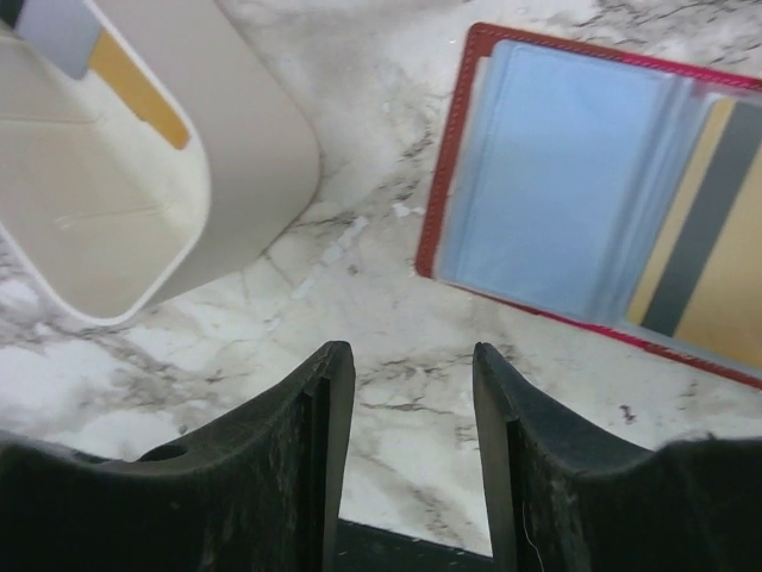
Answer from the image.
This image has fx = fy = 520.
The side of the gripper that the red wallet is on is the right.
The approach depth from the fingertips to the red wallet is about 6.2 cm.
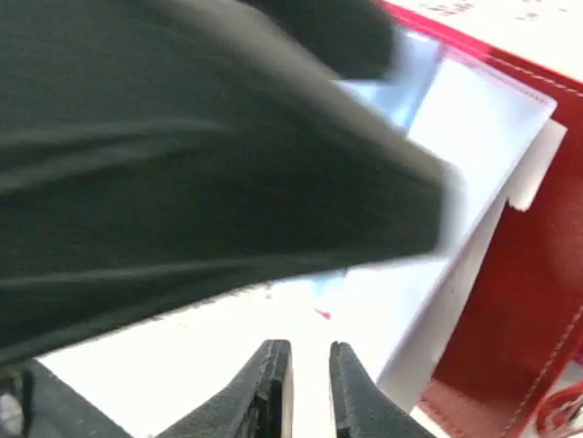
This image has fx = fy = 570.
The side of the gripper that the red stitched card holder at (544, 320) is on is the right.
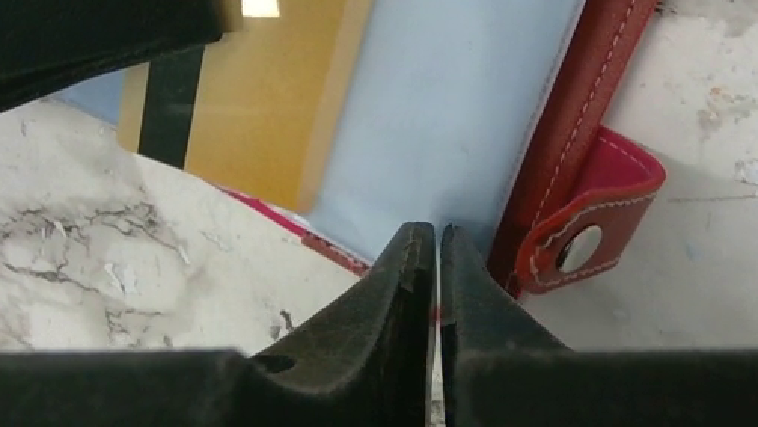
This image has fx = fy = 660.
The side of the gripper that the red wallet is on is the right.
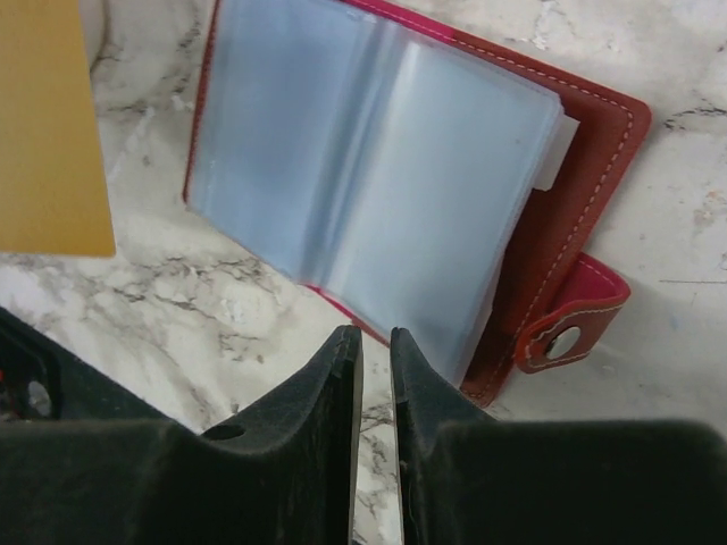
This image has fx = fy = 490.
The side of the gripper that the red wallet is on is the right.
